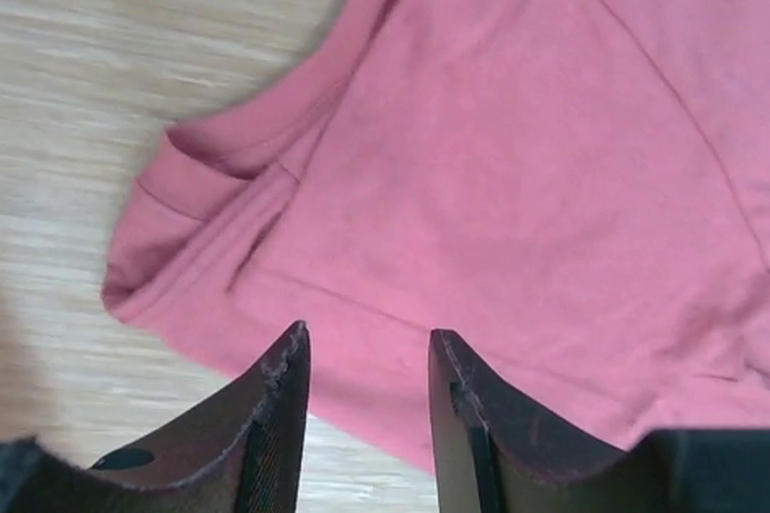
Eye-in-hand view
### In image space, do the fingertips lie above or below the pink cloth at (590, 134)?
below

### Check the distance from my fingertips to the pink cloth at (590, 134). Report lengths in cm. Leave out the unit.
15.8

